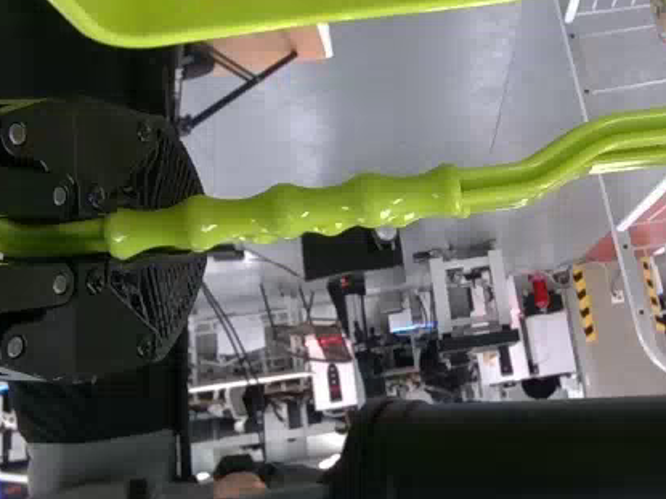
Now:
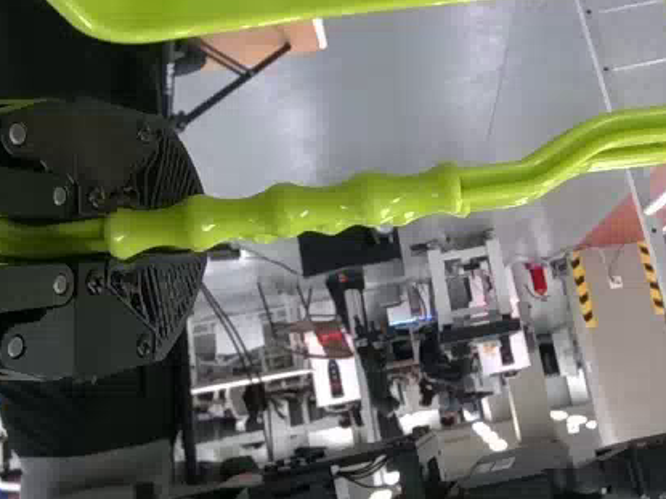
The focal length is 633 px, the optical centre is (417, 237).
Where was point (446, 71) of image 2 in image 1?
[451, 83]
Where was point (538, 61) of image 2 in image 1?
[541, 76]
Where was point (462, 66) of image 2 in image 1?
[467, 79]
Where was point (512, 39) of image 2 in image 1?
[516, 54]
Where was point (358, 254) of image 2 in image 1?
[360, 259]
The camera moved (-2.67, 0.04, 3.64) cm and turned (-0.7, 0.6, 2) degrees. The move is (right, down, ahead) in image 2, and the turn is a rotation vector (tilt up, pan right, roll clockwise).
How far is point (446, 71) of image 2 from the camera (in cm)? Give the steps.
Match in image 1: (451, 83)
Lens distortion: small
Without the rotation = (451, 83) rotated by (0.7, -0.6, -2) degrees = (439, 74)
Shift in x = 439 - 446 = -7 px, too small to triangulate
Depth ~ 223.2 cm
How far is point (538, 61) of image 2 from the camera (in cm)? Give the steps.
Match in image 1: (541, 76)
Lens distortion: small
Without the rotation = (541, 76) rotated by (0.7, -0.6, -2) degrees = (529, 64)
Shift in x = 529 - 538 = -9 px, too small to triangulate
Depth ~ 227.6 cm
